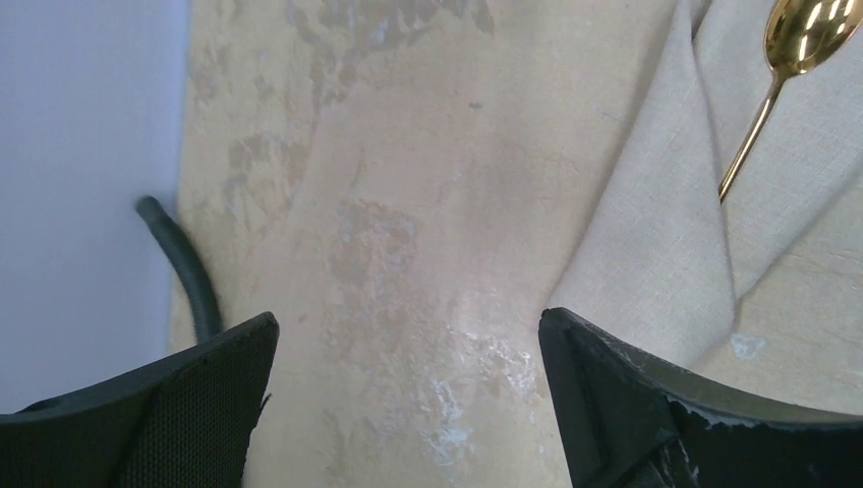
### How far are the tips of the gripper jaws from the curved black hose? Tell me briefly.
About 39.4 centimeters from the curved black hose.

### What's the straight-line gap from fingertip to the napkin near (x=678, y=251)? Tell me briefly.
17.6 centimeters, roughly.

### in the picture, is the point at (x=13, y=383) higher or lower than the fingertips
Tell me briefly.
In the picture, the point at (x=13, y=383) appears lower than the fingertips.

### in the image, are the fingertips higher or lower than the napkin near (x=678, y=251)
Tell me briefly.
In the image, the fingertips appear lower than the napkin near (x=678, y=251).

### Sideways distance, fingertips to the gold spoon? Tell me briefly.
20.2 centimeters to the right, roughly.

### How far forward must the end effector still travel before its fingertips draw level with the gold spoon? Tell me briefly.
15.6 centimeters more.

